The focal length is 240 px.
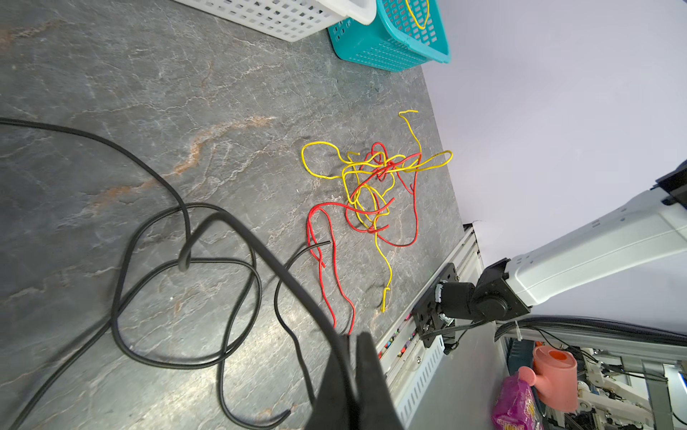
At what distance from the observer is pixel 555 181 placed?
1.899ft

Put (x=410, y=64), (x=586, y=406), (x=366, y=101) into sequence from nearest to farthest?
(x=366, y=101)
(x=410, y=64)
(x=586, y=406)

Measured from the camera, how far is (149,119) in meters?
0.191

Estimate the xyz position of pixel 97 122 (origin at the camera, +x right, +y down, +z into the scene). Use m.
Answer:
(-0.176, -0.059, 0.170)

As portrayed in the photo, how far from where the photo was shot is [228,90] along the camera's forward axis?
0.242 m

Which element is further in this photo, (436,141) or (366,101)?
(436,141)

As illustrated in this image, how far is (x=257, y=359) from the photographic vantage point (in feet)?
0.722

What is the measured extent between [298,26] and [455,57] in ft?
1.666

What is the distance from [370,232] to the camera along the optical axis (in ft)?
1.186

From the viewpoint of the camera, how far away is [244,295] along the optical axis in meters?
0.217

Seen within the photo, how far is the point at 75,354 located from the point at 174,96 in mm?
182

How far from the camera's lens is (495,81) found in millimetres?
585

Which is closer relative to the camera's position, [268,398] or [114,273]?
[114,273]

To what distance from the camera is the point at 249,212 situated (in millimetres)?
237

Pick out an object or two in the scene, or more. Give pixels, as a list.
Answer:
- loose black cable [276,270]

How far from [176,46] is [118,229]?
156 millimetres

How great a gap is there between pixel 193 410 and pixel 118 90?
231 mm

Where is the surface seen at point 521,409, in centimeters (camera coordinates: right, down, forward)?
(40.1, 42.8, 55.8)
